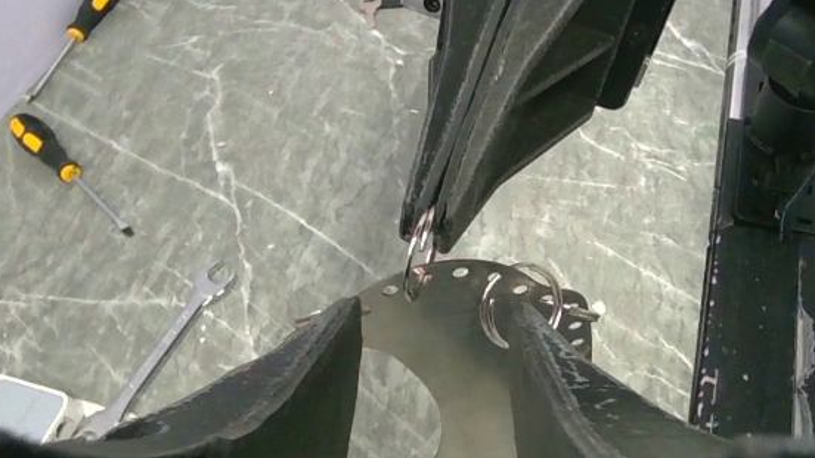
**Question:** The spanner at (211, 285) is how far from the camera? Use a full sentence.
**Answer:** The depth at the spanner at (211, 285) is 51.5 centimetres.

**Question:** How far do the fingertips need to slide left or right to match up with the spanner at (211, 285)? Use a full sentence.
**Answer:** The left/right gap between the gripper fingers and the spanner at (211, 285) measures 19.7 centimetres to the left.

